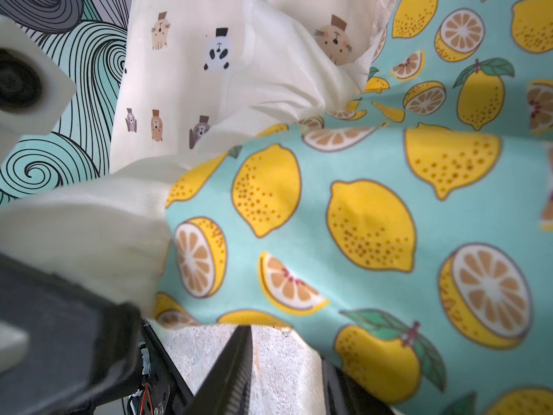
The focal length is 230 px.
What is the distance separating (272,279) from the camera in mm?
68

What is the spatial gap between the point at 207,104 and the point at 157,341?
34.8cm

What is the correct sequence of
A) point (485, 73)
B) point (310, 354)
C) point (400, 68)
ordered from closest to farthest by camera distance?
point (485, 73) < point (400, 68) < point (310, 354)

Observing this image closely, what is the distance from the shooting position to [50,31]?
1.508 ft

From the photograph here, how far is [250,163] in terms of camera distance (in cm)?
7.3

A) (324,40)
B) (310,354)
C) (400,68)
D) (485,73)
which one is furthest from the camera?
(310,354)

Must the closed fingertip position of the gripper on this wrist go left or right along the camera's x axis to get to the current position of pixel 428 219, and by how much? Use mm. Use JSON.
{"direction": "right", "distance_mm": 36}

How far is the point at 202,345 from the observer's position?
297mm

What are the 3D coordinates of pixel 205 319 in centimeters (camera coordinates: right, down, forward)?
(-2.2, 3.3, 7.3)

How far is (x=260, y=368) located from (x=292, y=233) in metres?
0.221

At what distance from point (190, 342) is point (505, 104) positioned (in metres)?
0.372

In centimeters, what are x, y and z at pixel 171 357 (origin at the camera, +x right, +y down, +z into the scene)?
(-15.0, 20.1, 33.5)

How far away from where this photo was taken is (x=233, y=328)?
0.878 feet

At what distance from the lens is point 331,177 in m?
0.064

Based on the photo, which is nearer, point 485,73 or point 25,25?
point 485,73

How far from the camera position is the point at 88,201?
74 millimetres

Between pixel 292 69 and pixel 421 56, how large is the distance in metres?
0.075

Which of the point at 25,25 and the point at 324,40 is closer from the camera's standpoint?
the point at 324,40

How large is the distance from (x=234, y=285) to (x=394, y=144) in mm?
58

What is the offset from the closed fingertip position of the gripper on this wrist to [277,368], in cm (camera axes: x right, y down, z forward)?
(0.0, 9.2, 12.5)

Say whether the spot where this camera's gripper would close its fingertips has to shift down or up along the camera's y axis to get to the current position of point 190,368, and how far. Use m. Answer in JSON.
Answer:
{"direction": "down", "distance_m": 0.146}

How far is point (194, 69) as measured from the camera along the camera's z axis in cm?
20.7

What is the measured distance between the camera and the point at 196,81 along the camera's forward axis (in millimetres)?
206

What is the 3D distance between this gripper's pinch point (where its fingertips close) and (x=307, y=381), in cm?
13.9

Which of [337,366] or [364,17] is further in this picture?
[364,17]

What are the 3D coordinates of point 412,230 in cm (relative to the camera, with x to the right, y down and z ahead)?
(3.4, 0.5, 5.8)

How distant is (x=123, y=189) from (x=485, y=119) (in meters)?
0.160
